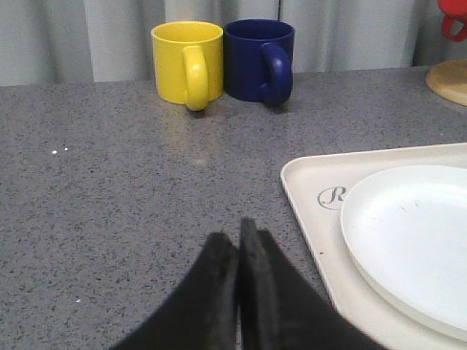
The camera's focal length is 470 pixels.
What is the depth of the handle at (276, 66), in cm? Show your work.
Real size ≈ 6.9 cm
Edge pixels: (276, 104), (277, 45)
Size in the image = sqrt((277 - 276)^2 + (104 - 45)^2) = 59 px
Distance = focal length * real size / size in the image = 470 * 6.9 / 59 = 55.0 cm
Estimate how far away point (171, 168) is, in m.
0.460
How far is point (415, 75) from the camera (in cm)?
66.4
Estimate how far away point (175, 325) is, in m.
0.075
